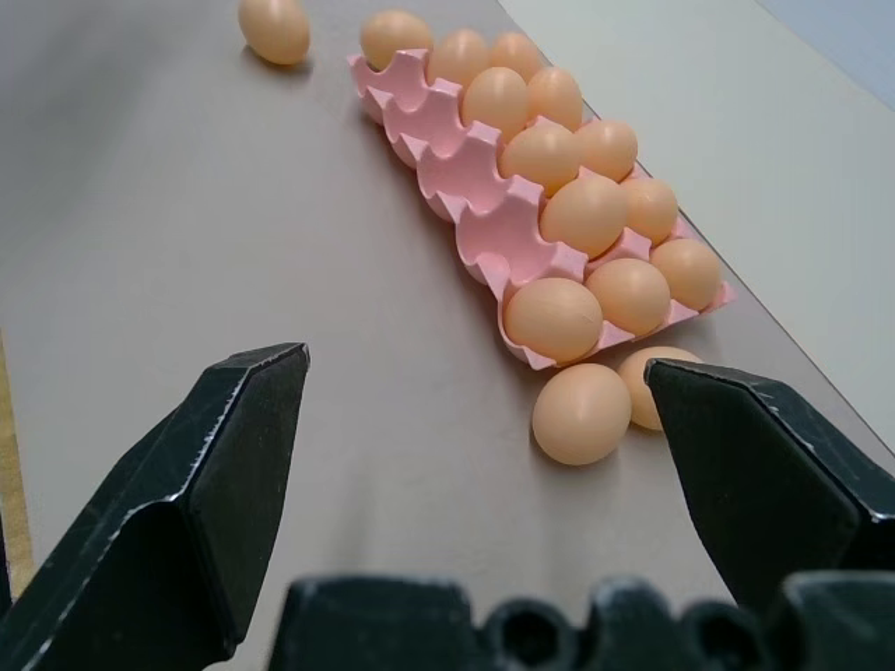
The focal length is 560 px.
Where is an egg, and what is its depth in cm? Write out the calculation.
Location: (582, 408)
Endpoints: (552, 458), (610, 371)
Size in pixels = sqrt((610 - 552)^2 + (458 - 371)^2) = 105 px
Physical size ≈ 4.4 cm
Distance from the camera = focal length * physical size / size in pixels = 560 * 4.4 / 105 = 23.5 cm
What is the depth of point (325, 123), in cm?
33.2
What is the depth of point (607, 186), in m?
0.277
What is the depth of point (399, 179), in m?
0.321
